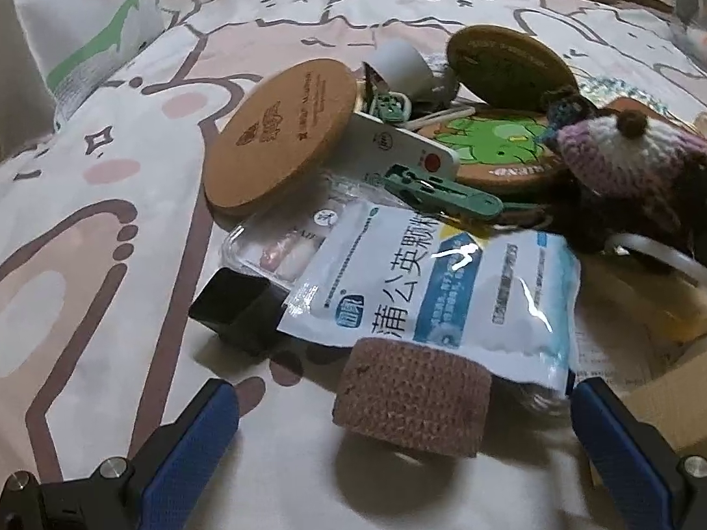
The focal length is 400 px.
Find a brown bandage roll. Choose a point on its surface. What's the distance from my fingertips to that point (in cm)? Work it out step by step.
Where the fingertips would meet: at (400, 372), depth ≈ 13.1 cm
Brown bandage roll: at (399, 392), depth ≈ 9.4 cm
Forward = object depth − fingertip depth = 9.4 − 13.1 = -3.7 cm
Right of the fingertips ≈ 0.0 cm
Down from the fingertips ≈ -0.4 cm
Total distance = √(forward² + right² + down²) = √((-3.7)² + 0.0² + (-0.4)²) = 3.7 cm
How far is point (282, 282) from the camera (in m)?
0.153
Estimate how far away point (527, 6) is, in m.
0.521
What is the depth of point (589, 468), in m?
0.115
